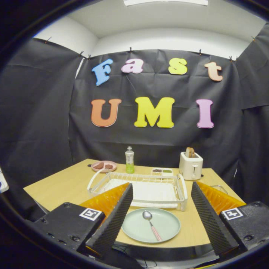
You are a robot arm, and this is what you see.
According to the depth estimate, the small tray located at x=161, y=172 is 80.5 centimeters from the camera.
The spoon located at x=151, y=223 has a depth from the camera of 29.3 centimeters.
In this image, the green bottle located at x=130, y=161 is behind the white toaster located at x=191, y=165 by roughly 16.3 centimeters.
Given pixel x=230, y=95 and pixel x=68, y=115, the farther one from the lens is pixel x=68, y=115.
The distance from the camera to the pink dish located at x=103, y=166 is 88.6 centimeters.
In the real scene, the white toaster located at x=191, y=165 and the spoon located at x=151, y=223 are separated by 47.5 centimeters, point to point.
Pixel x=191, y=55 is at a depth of 90.8 centimeters.
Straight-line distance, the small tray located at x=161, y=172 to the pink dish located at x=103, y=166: 44.1 centimeters.
